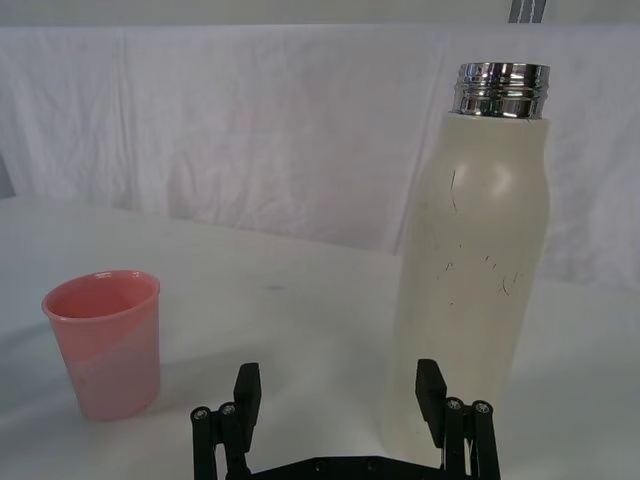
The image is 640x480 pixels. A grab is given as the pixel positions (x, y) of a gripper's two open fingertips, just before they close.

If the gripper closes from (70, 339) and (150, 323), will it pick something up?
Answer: No

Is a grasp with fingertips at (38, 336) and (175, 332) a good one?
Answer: Yes

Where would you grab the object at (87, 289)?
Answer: [[31, 350], [180, 315]]

